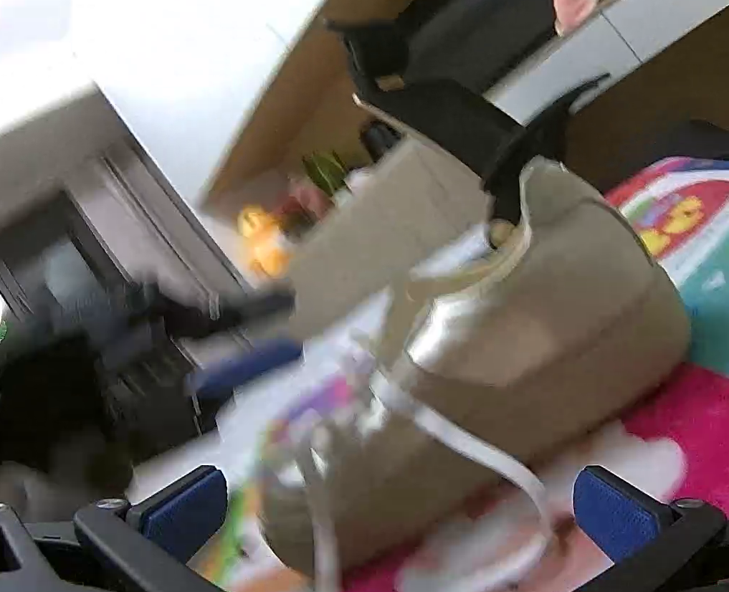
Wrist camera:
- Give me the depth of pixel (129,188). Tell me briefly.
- The camera's distance to pixel (129,188) comes out to 3.12 metres.
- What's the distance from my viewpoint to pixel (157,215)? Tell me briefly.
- Pixel (157,215) sits 3.15 metres from the camera.
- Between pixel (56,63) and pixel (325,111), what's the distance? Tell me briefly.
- Between pixel (56,63) and pixel (325,111), the distance is 1.56 metres.
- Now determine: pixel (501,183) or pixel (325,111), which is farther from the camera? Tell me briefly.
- For pixel (501,183) versus pixel (325,111), the deeper object is pixel (325,111).
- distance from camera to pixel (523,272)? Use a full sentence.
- The estimated depth of pixel (523,272) from the camera is 0.19 metres.
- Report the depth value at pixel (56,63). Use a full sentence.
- Seen from the camera, pixel (56,63) lies at a depth of 2.35 metres.
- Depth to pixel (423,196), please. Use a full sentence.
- In this image, the depth of pixel (423,196) is roughly 1.53 metres.
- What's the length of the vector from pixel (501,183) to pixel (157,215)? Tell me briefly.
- The distance from pixel (501,183) to pixel (157,215) is 2.84 metres.
